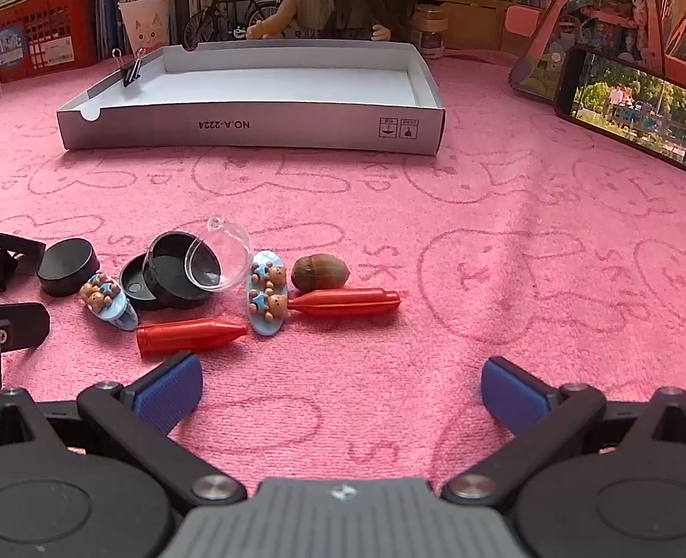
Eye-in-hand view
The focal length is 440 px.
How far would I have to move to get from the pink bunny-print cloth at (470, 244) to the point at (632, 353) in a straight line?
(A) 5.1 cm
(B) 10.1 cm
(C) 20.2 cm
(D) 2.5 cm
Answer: B
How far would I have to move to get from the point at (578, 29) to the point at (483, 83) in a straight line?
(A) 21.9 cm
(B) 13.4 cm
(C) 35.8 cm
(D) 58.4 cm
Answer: B
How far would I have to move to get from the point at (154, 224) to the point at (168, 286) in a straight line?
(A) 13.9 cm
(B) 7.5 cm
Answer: B
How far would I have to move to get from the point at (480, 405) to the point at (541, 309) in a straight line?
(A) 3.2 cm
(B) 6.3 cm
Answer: B
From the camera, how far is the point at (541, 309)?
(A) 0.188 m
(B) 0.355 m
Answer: A
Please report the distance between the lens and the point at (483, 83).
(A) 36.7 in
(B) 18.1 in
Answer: B
